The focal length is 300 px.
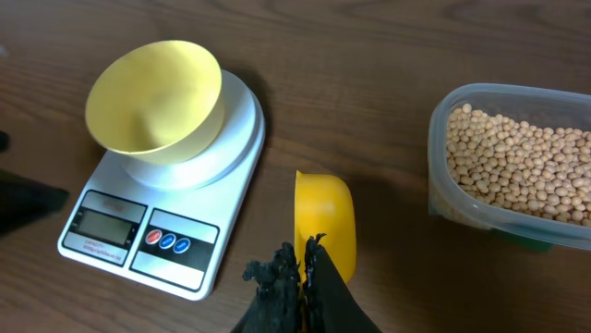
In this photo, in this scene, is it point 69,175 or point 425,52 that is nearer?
point 69,175

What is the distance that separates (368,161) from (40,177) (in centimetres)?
35.2

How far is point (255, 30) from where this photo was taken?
0.40m

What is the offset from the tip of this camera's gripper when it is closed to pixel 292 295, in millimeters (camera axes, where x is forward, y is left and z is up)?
(-25, 0, 4)

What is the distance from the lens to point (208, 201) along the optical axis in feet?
0.89

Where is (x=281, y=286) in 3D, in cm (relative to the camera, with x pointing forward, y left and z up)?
(7.5, 0.3, -3.0)

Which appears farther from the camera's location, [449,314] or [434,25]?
[434,25]

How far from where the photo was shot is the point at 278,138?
0.32 metres

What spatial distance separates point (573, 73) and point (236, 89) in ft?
1.21

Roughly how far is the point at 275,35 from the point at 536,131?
0.990 ft

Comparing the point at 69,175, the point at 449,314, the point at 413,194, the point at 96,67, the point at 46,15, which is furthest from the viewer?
the point at 46,15

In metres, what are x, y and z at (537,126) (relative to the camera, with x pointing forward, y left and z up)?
(0.252, -0.209, 0.033)

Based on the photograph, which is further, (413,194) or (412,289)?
(413,194)

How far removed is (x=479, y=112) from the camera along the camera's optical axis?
0.822ft

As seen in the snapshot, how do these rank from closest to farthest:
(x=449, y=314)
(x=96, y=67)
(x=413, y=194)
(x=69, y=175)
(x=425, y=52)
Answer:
(x=449, y=314), (x=413, y=194), (x=69, y=175), (x=425, y=52), (x=96, y=67)

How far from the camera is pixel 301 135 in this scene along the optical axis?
0.32 meters

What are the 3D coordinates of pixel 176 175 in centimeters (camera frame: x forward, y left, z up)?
(26.8, 10.4, -1.0)

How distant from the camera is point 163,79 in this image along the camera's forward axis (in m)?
0.30

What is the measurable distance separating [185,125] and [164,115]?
1.07 inches

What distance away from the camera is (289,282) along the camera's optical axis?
0.08m

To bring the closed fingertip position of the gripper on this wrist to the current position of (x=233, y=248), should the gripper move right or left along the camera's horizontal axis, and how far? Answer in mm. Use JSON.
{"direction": "left", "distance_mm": 54}

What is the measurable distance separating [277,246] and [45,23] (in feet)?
1.58

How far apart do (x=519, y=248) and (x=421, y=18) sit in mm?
292

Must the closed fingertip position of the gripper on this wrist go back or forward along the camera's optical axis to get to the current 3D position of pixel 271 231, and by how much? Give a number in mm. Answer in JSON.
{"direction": "forward", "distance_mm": 181}

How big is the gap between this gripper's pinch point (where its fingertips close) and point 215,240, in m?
0.18

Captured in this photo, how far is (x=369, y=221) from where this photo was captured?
10.75 inches

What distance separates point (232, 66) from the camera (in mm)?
372
